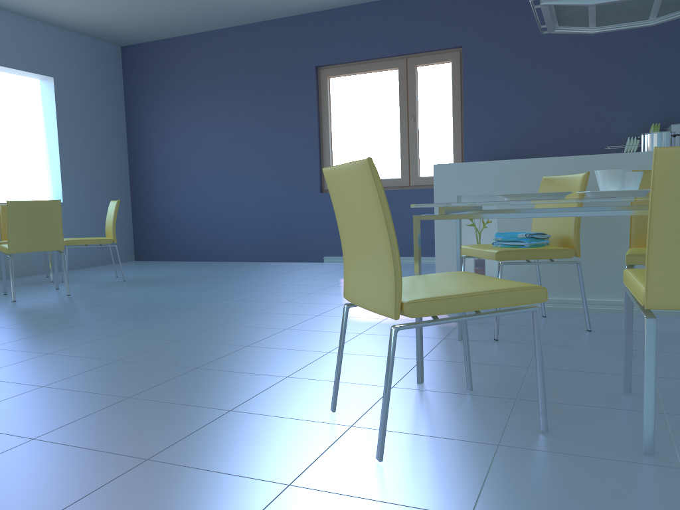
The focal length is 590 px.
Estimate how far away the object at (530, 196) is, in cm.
183.3
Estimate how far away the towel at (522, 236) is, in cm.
267.3
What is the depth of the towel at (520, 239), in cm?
267.6
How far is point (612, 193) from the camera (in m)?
1.853
